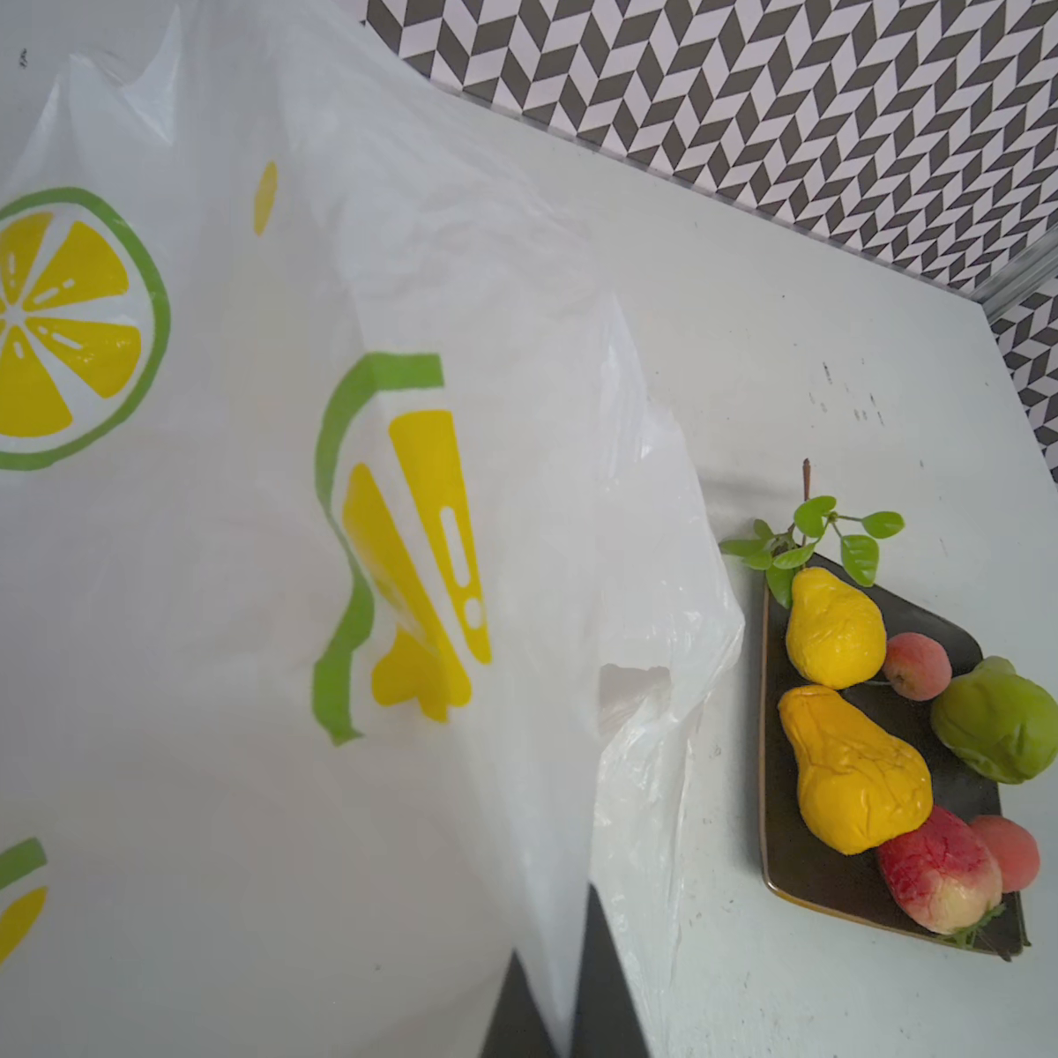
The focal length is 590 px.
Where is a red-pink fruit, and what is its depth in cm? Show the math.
Pixel: (939, 870)
Opposite edges: (898, 905), (986, 843)
Span in pixels = √((986 - 898)² + (905 - 843)²) = 108 px
Real span ≈ 5.8 cm
Distance from the camera = focal length × real span / span in pixels = 590 × 5.8 / 108 = 31.7 cm
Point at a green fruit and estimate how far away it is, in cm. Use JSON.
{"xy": [996, 720], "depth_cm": 36.4}
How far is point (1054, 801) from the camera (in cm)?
44.6
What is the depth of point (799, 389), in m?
0.50
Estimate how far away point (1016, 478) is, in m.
0.58
